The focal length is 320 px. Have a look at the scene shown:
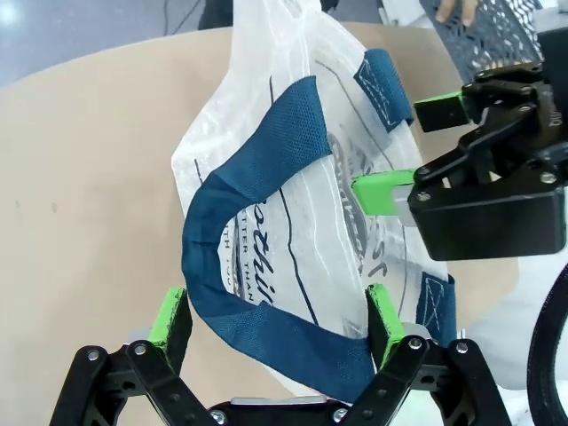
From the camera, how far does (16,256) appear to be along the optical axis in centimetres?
30.5

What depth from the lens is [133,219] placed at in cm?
35.8

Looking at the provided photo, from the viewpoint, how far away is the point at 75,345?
0.330 meters

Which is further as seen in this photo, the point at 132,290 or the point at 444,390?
the point at 132,290

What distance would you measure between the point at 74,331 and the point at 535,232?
17.80 inches

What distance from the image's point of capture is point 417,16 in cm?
102.2

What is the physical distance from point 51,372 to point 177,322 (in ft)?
1.225

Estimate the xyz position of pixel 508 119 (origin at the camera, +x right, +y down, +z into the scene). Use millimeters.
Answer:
(95, -41, 108)

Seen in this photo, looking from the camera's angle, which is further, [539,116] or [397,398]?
[539,116]

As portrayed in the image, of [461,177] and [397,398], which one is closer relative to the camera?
[397,398]

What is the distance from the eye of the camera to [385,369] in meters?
0.085

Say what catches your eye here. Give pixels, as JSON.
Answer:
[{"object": "navy handle", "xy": [258, 177]}]

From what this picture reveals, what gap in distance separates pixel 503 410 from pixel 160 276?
0.372m

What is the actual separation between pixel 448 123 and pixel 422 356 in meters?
0.145

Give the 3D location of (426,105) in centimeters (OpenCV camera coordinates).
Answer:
(8.9, -7.0, 17.9)

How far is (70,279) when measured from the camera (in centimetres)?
33.1

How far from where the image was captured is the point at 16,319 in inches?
11.83

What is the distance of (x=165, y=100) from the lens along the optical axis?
14.50 inches
